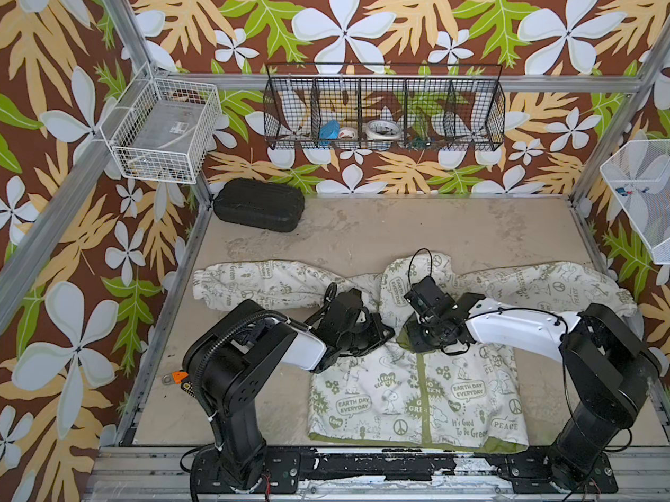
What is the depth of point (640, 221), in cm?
95.9
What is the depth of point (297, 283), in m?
1.010
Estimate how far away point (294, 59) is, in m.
0.924
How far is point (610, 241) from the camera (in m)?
1.109
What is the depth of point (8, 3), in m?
0.585
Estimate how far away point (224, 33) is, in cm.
87.8
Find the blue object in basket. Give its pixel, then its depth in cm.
(329, 131), 94.7 cm
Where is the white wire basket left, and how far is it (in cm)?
(164, 129), 88.0 cm
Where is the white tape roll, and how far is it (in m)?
(375, 129), 1.001 m
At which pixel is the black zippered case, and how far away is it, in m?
(269, 205), 1.140 m
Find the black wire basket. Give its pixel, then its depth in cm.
(462, 107), 99.4 cm
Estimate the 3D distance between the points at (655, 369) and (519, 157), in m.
0.787
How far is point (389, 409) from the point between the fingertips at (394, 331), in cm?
17.7
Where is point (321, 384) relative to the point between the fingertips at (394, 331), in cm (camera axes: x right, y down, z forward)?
-16.5, 9.8, -7.8
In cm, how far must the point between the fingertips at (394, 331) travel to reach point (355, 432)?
23.9
